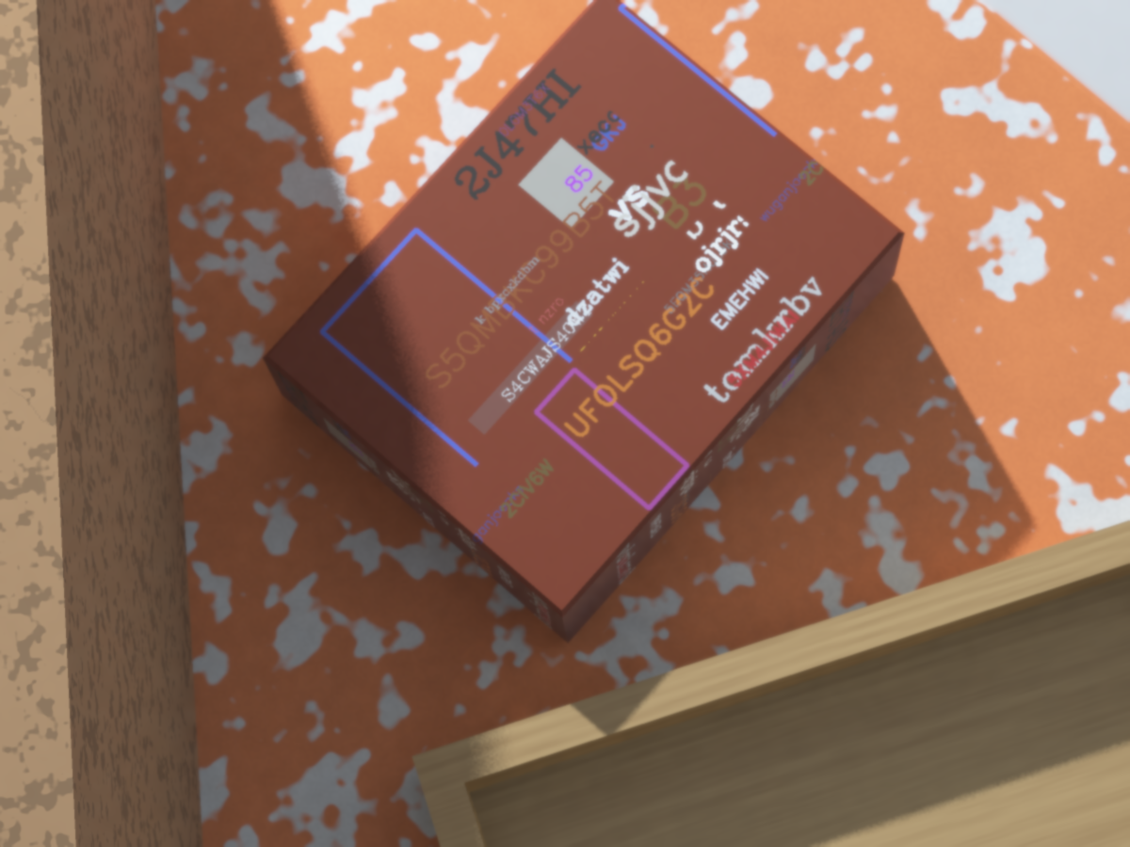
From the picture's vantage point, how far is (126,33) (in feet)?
1.76

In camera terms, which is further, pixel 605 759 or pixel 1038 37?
pixel 1038 37

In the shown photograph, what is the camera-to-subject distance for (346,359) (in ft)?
1.74

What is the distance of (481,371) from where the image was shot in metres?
0.53

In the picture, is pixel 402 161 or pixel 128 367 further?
pixel 402 161

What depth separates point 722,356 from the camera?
52.7 centimetres

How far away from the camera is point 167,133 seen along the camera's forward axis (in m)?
0.57

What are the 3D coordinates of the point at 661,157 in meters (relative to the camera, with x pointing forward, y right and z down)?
(0.536, 0.017, -0.046)

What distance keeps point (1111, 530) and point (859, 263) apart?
0.205ft

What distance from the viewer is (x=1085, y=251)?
1.832 ft

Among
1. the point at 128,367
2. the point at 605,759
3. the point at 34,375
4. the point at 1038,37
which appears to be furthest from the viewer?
the point at 1038,37

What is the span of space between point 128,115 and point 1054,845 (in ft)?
0.66

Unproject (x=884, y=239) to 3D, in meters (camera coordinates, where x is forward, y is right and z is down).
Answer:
(0.531, 0.054, -0.031)

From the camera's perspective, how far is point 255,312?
0.56m

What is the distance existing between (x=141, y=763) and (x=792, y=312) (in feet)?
0.44

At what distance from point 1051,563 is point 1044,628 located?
0.055 feet

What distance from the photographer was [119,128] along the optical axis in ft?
1.70

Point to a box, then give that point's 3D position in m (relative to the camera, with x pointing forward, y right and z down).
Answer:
(586,312), at (0.530, 0.004, -0.019)
